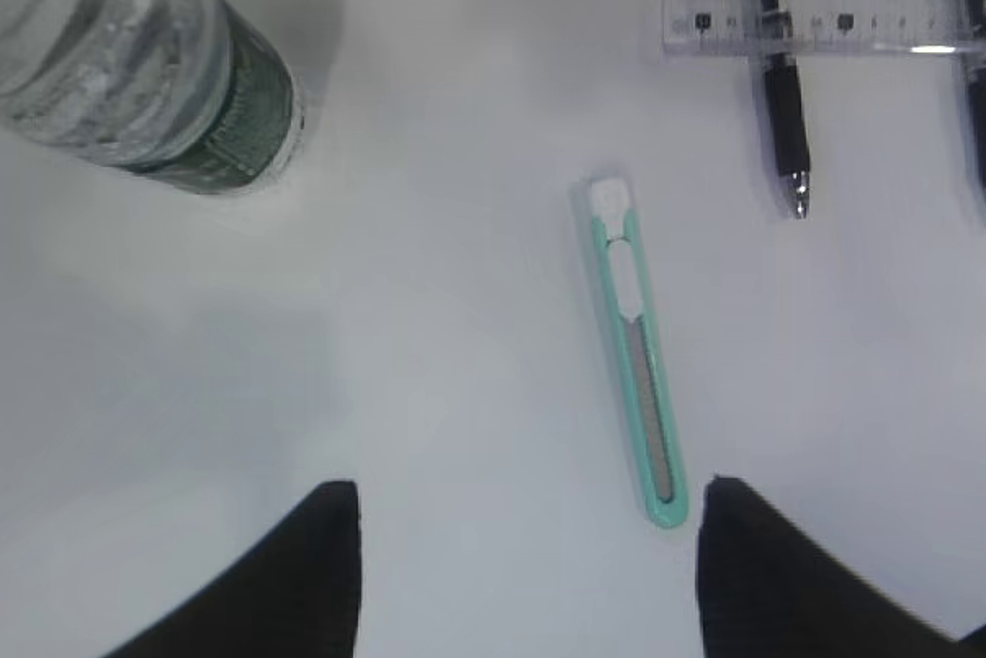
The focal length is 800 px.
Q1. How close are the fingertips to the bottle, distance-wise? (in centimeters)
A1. around 13.9 centimeters

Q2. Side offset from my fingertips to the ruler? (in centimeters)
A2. 12.8 centimeters right

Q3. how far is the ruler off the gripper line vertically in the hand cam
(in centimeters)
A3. 7.3 centimeters up

